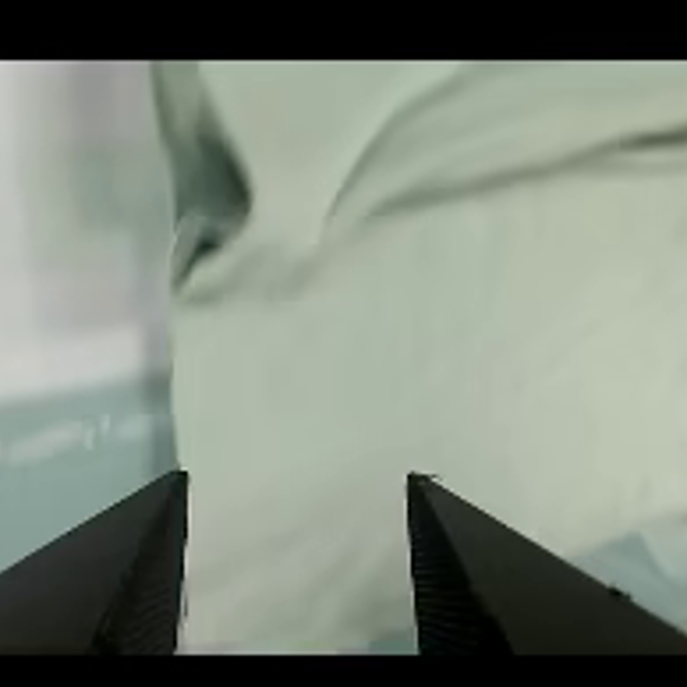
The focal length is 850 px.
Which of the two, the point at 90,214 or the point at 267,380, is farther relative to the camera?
the point at 267,380

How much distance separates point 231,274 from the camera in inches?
10.78

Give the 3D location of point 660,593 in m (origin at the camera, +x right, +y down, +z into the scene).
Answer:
(0.190, 0.150, 0.513)

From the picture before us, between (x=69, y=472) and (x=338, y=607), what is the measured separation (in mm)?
149

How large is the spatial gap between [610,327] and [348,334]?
0.139 meters

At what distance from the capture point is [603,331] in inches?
15.12

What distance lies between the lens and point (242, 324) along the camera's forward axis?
284mm

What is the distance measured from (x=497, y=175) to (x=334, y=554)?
0.167 metres

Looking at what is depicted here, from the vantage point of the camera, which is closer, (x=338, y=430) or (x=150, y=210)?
(x=150, y=210)

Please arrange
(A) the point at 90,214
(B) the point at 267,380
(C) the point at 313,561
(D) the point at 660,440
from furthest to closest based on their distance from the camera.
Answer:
(D) the point at 660,440, (C) the point at 313,561, (B) the point at 267,380, (A) the point at 90,214

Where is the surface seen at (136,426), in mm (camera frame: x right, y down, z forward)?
(-69, 28, 280)

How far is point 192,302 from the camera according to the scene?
0.271m

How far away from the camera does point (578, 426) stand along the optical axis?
1.328 ft

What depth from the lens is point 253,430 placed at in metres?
0.306

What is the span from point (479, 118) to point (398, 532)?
0.581ft

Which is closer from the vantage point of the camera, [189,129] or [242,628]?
[189,129]

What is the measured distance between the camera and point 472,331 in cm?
34.2

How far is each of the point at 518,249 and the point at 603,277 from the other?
0.054 m

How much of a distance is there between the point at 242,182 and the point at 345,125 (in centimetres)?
3.8

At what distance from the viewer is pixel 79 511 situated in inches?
11.09

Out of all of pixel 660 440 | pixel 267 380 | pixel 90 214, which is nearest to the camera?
pixel 90 214

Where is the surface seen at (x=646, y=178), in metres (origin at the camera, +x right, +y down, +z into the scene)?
(0.123, -0.067, 0.355)

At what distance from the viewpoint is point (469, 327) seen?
0.339 m
